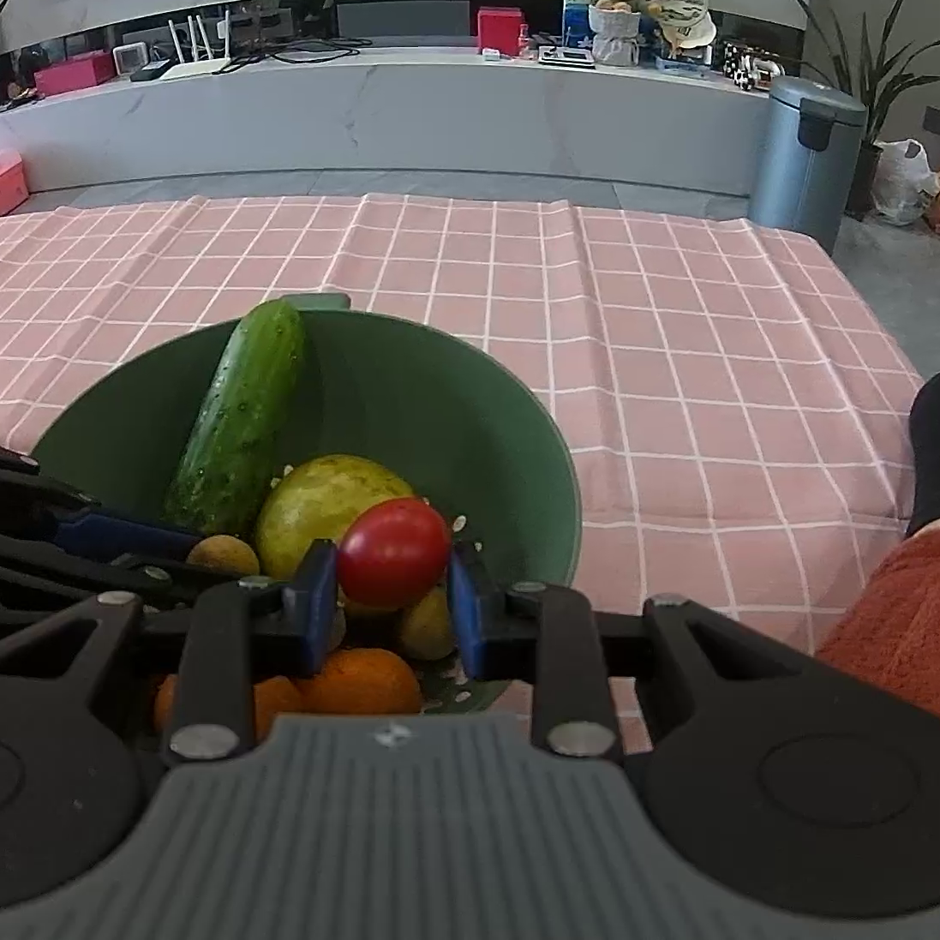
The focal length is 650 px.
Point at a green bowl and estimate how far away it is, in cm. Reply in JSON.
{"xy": [406, 396], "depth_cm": 26.7}
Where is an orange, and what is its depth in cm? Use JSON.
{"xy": [359, 682], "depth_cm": 18.2}
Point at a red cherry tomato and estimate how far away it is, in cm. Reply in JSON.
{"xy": [397, 547], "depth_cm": 13.8}
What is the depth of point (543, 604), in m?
0.101
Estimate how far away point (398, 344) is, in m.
0.261
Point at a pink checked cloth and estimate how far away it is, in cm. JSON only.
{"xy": [726, 392], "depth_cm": 33.5}
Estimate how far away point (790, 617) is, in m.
0.221
